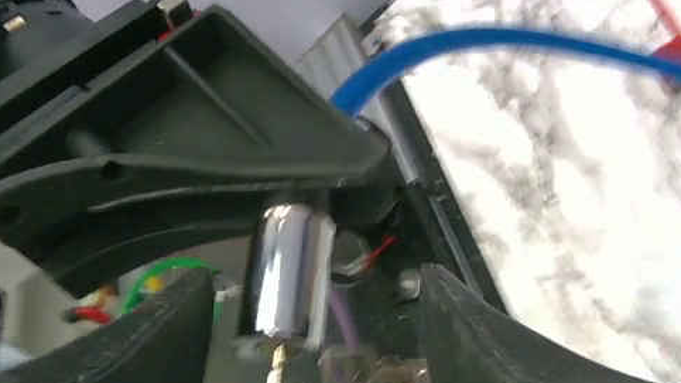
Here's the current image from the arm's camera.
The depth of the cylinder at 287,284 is six inches.
